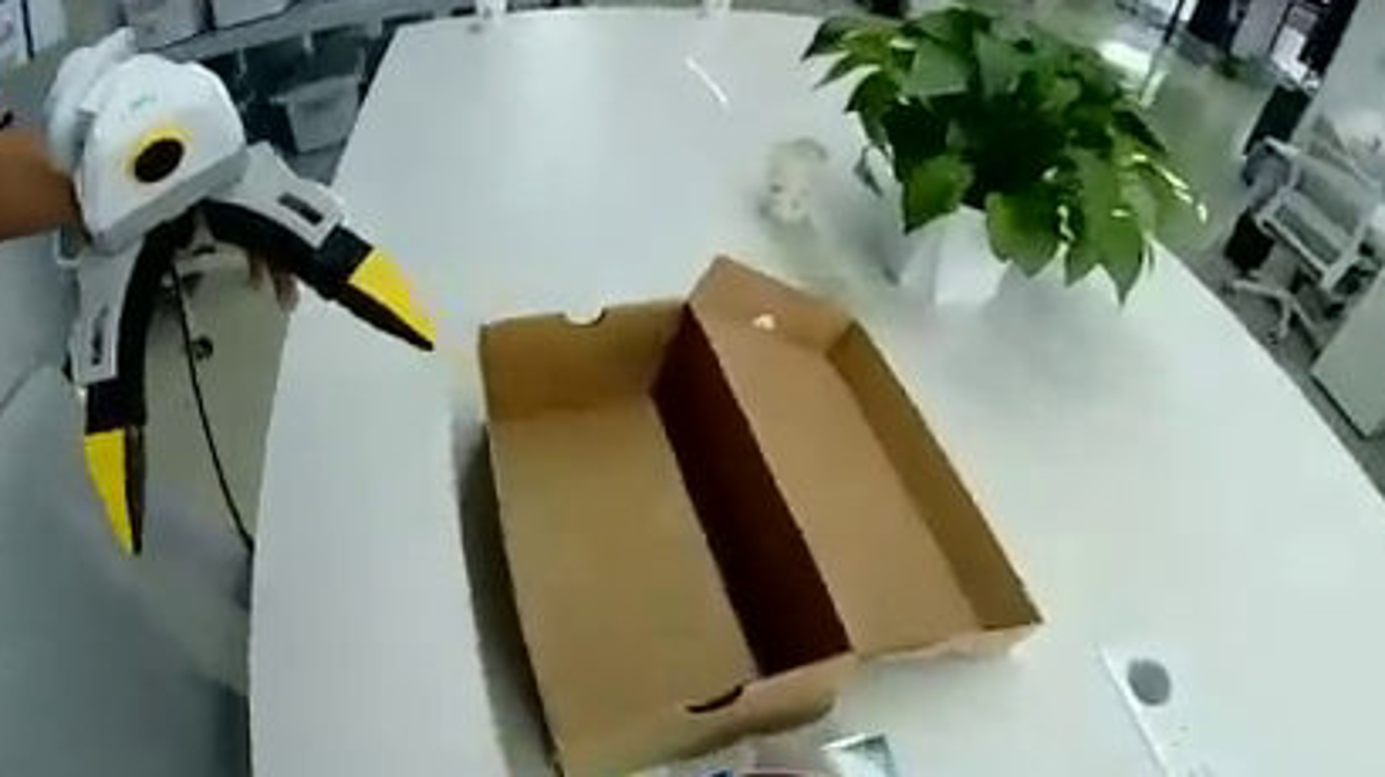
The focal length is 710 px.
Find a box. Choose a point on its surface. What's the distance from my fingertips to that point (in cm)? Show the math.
Where the fingertips would meet: at (856, 776), depth ≈ 12.8 cm
Box: at (734, 508), depth ≈ 45.5 cm
Ahead = object depth - fingertip depth = 45.5 - 12.8 = 32.7 cm
Right of the fingertips ≈ -5.1 cm
Down from the fingertips ≈ -4.1 cm
Straight-line distance = √(ahead² + right² + down²) = √(32.7² + (-5.1)² + (-4.1)²) = 33.3 cm
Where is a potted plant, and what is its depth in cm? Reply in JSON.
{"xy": [1011, 130], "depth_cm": 53.8}
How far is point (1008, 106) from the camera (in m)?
0.524
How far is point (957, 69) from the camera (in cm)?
49.1
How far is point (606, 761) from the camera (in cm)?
32.9
